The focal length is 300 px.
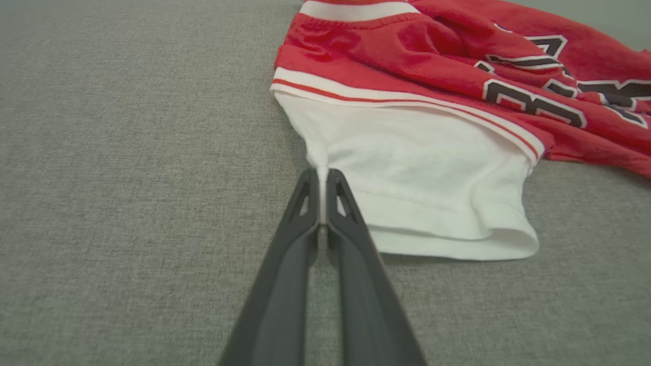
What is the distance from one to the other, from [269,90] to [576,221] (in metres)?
0.18

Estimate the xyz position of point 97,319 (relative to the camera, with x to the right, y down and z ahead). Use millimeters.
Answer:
(-86, 52, 109)

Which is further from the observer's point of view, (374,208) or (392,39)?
(392,39)

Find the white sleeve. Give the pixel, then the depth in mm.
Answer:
[434, 190], 146 mm

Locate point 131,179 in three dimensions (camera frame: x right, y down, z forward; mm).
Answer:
(-96, -2, 141)

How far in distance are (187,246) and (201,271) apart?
0.044ft

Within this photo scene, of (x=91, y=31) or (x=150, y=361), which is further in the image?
(x=91, y=31)

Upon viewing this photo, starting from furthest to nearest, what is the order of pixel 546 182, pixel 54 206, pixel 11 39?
1. pixel 11 39
2. pixel 546 182
3. pixel 54 206

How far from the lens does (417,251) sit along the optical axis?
0.439ft

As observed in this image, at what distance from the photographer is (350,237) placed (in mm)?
78

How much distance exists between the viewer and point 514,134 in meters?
0.16

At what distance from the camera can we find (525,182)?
0.16 metres

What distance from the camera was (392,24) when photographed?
0.589 ft

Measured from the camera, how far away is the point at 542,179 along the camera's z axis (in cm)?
16.5

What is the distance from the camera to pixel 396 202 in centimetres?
14.0

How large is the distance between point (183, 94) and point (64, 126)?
0.224 ft

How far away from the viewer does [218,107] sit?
0.17 meters

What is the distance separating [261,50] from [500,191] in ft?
0.60
